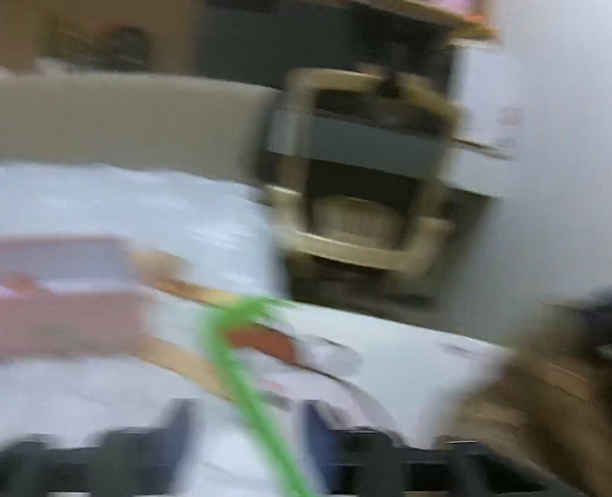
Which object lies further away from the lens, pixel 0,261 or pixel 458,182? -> Pixel 458,182.
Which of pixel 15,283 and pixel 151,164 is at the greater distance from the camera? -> Pixel 151,164.
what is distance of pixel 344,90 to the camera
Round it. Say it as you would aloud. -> One hundred six centimetres.
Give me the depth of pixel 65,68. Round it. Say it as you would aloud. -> One hundred forty-eight centimetres.
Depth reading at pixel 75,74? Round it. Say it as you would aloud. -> One hundred thirty centimetres.
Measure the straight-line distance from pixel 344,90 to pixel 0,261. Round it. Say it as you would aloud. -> Eighty-six centimetres.
